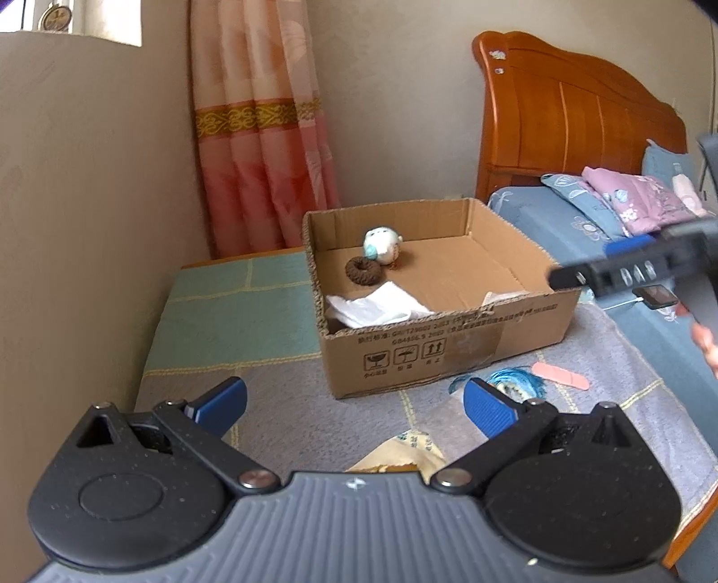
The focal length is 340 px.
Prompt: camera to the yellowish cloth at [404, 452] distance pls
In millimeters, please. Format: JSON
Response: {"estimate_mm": 215}

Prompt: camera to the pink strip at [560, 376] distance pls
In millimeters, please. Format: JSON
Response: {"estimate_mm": 284}

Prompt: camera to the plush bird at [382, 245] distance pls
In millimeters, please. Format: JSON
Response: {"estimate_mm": 395}

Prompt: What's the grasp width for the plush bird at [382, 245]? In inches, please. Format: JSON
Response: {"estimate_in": 1.7}

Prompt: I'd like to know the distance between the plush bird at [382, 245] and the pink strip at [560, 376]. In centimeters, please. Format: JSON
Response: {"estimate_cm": 25.0}

